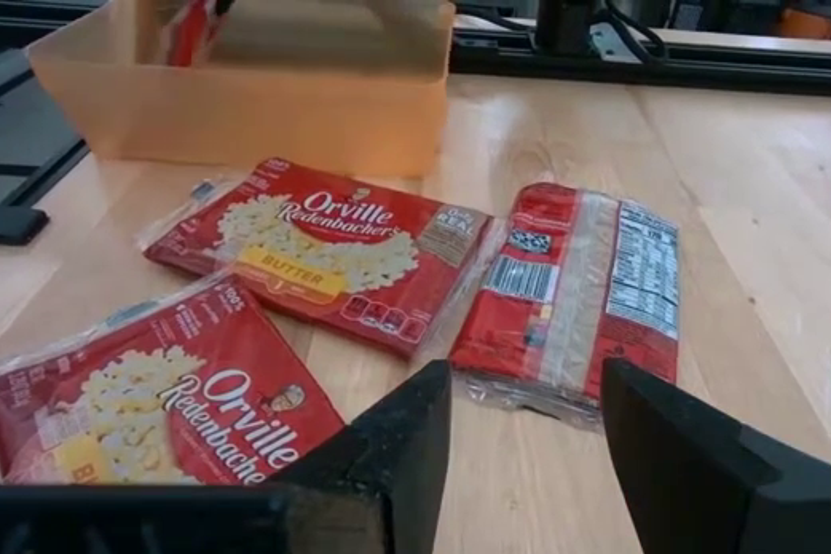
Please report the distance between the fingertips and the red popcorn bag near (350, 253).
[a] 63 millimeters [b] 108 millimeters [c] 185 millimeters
c
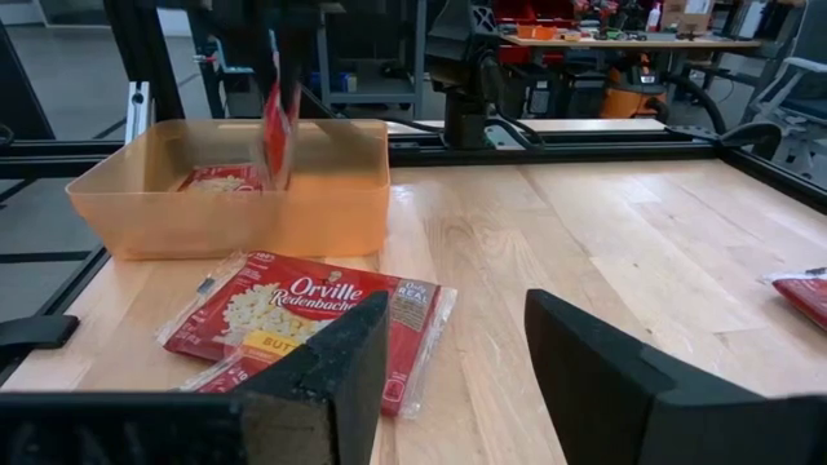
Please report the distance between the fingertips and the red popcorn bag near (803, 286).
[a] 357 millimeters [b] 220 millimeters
a
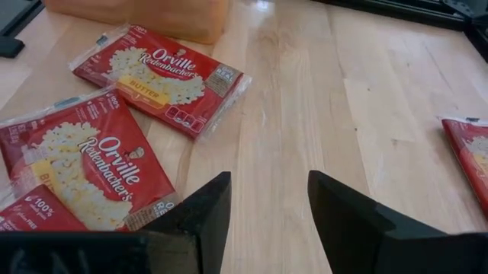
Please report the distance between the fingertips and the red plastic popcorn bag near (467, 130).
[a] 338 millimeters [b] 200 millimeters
a
